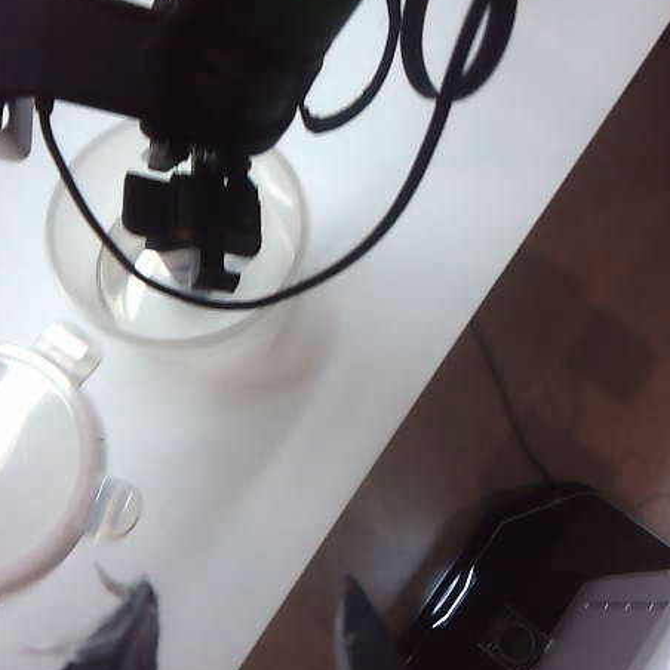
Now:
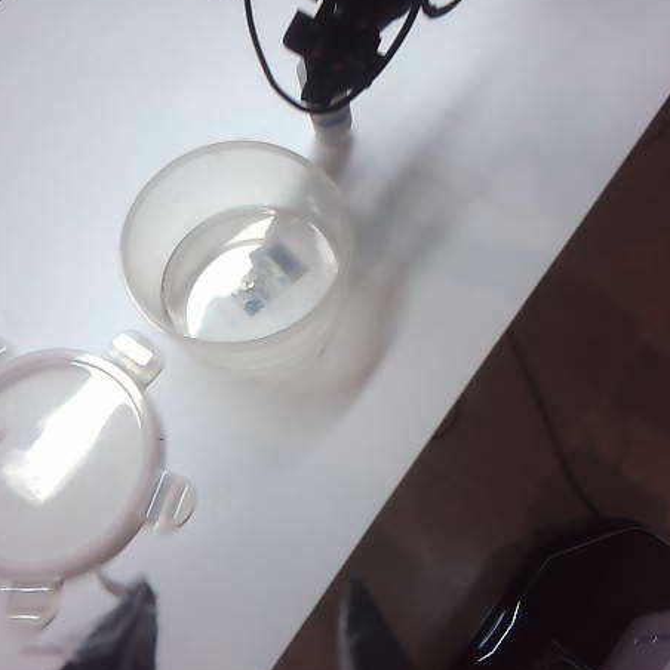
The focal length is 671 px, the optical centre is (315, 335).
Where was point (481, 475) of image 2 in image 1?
[435, 442]
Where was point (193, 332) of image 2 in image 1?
[134, 321]
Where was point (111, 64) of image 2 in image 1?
hidden
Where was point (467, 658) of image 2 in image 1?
[422, 623]
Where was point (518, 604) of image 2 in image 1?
[471, 569]
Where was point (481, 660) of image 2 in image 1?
[435, 625]
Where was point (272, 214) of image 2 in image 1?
hidden
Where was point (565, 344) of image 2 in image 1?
[519, 309]
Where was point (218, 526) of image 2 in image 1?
[166, 535]
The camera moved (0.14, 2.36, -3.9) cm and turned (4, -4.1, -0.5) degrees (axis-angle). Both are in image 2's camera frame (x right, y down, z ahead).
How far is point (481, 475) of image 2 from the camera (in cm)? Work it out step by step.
Match in image 1: (435, 442)
Lens distortion: small
Without the rotation = (435, 442) rotated by (-4, 4.1, 0.5) degrees = (486, 494)
Disparity in y = 494 − 475 = 19 px
Pixels from centre = 494 − 335 = 159 px
Depth = (focal length × move down − pixels from centre × move ahead) / disparity = (671 × 2.36 − 159 × (-3.9)) / 19 = (1583.56 − (-620.1)) / 19 = 2203.66 / 19 = 116.0 cm
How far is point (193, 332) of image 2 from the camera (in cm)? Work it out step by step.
Match in image 1: (134, 321)
Lens distortion: small
Without the rotation = (134, 321) rotated by (-4, 4.1, 0.5) degrees = (184, 366)
Disparity in y = 366 − 332 = 34 px
Pixels from centre = 366 − 335 = 31 px
Depth = (focal length × move down − pixels from centre × move ahead) / disparity = (671 × 2.36 − 31 × (-3.9)) / 34 = (1583.56 − (-120.9)) / 34 = 1704.46 / 34 = 50.1 cm
